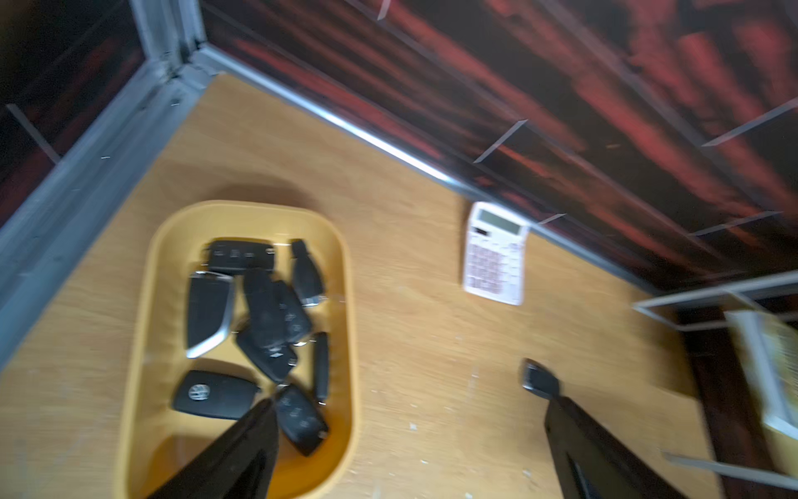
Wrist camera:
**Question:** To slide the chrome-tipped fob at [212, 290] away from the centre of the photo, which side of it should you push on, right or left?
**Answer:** Right.

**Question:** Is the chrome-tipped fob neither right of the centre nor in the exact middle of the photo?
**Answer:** Yes.

